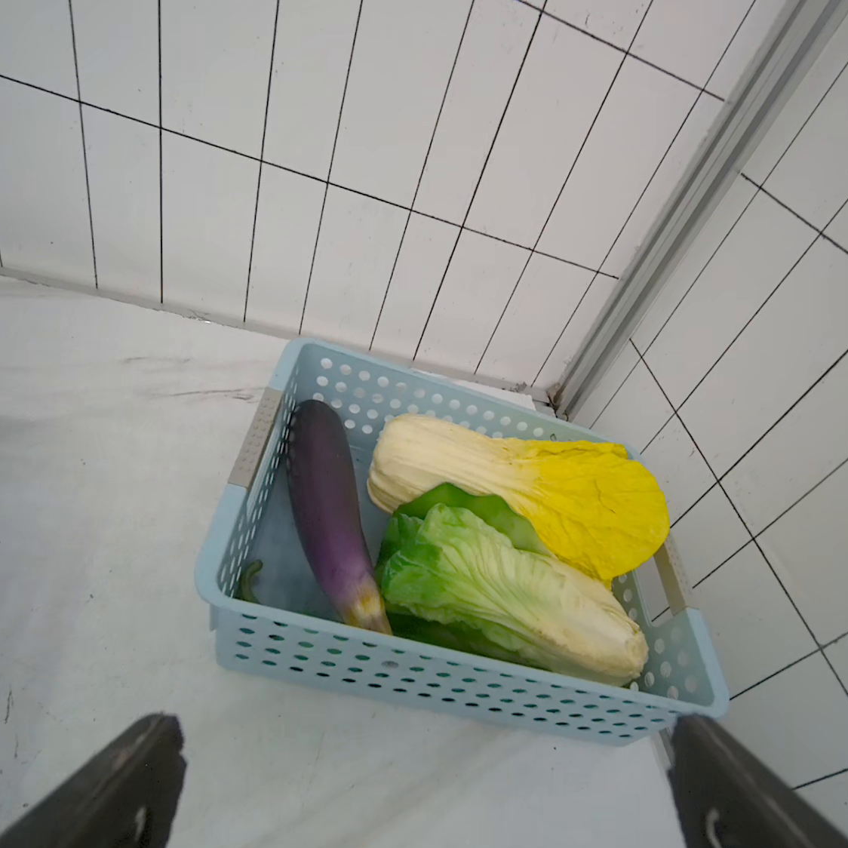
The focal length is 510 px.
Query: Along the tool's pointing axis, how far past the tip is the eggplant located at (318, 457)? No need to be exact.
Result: roughly 10 in
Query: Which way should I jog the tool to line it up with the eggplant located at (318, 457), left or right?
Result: left
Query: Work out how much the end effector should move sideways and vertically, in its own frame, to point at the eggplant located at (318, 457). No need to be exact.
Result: 3 in to the left, 3 in down
